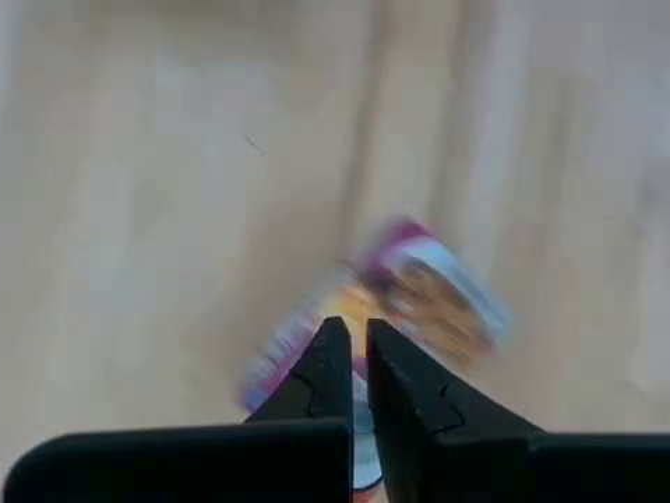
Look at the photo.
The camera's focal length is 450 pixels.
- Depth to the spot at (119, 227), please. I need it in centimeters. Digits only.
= 22.8
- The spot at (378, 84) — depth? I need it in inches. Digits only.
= 10.0
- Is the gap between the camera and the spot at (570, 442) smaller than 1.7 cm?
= Nope
